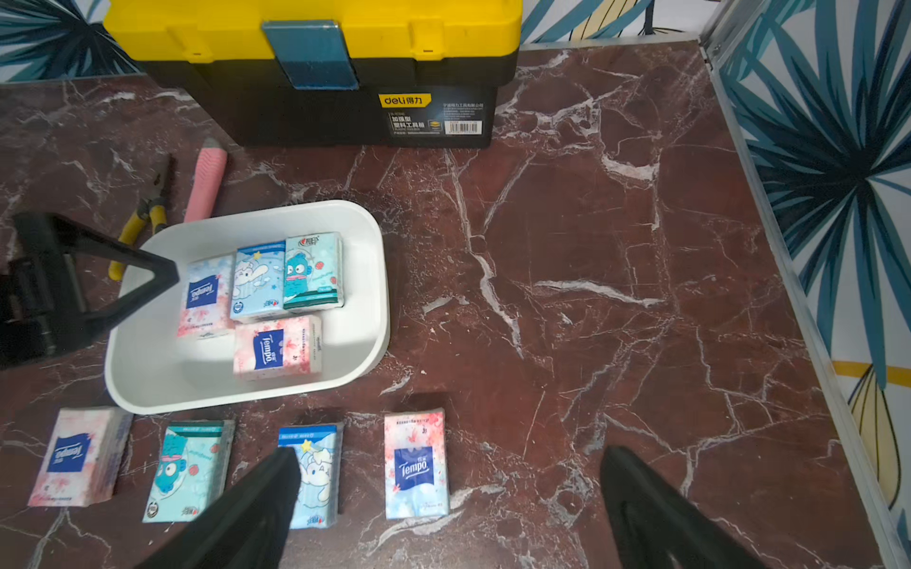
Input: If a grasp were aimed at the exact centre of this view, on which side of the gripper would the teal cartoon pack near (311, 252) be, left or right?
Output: left
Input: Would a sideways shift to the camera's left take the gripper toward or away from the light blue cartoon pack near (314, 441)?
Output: toward
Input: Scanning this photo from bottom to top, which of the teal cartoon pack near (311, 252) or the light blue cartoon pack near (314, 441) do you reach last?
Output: the teal cartoon pack
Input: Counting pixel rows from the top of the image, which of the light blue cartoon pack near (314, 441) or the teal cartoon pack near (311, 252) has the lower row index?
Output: the teal cartoon pack
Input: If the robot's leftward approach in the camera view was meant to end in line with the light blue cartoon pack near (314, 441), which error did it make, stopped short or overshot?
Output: stopped short
